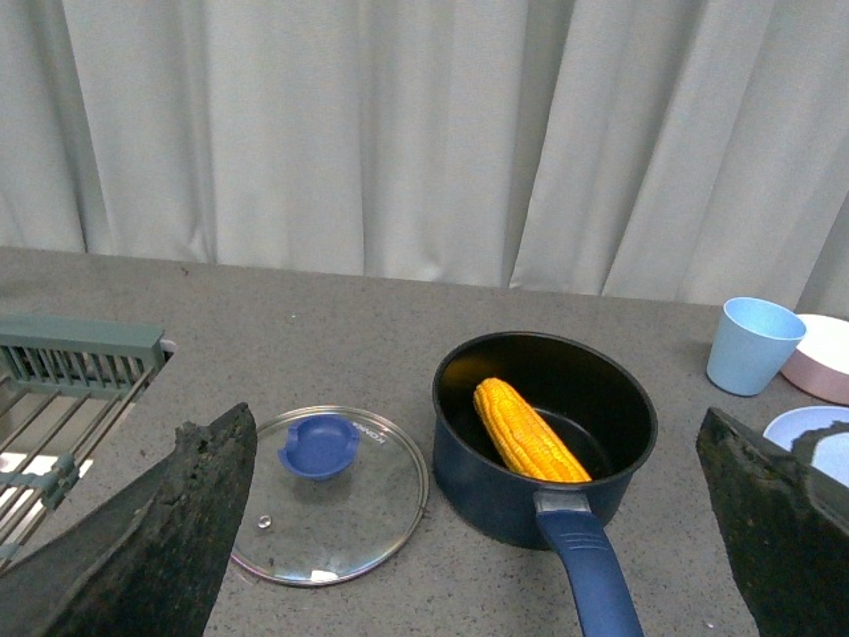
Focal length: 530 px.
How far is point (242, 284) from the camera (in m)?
0.68
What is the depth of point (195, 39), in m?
0.58
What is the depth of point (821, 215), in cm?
63.7
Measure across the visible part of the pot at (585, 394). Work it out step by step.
Real size ≈ 14.1 cm
Edges: (436, 476), (625, 488)
Size in pixels = √((625 − 436)² + (488 − 476)²) = 189 px
